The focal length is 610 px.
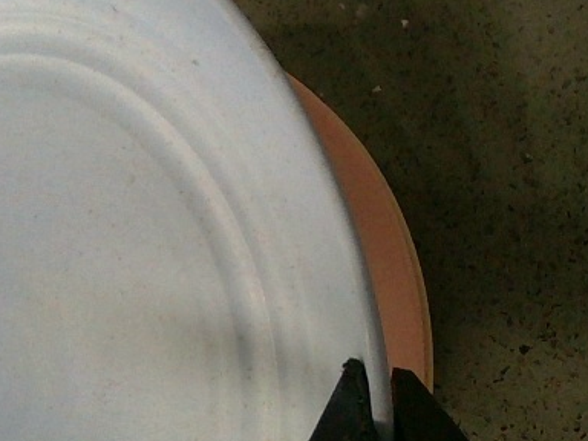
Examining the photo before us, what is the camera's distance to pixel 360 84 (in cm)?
20.8

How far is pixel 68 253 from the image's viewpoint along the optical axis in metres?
0.136

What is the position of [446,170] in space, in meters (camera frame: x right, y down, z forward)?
(0.048, -0.016, 0.192)

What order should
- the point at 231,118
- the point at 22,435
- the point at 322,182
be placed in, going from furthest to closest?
the point at 22,435 → the point at 231,118 → the point at 322,182

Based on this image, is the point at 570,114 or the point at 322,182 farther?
the point at 570,114

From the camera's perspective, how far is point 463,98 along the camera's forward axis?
0.193 metres

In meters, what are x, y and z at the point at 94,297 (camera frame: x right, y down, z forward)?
(-0.043, 0.017, 0.133)

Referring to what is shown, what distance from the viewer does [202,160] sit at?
0.125m

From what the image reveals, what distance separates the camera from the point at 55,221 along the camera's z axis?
13.8 centimetres

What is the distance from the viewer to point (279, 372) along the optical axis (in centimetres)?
11.7

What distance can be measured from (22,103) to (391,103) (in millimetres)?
112

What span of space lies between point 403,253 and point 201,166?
0.252 ft

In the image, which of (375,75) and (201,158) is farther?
(375,75)

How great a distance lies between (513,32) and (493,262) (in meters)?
0.072

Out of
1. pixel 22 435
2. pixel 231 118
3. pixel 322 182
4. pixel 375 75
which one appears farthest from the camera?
pixel 375 75

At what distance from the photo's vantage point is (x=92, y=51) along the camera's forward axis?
0.136m

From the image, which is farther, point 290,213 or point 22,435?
point 22,435

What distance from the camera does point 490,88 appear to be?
0.190 meters

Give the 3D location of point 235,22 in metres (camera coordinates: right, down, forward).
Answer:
(-0.009, -0.031, 0.098)

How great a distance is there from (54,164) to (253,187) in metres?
0.052

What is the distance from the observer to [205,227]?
125 millimetres

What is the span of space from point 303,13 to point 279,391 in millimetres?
150

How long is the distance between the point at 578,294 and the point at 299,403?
10.1 cm
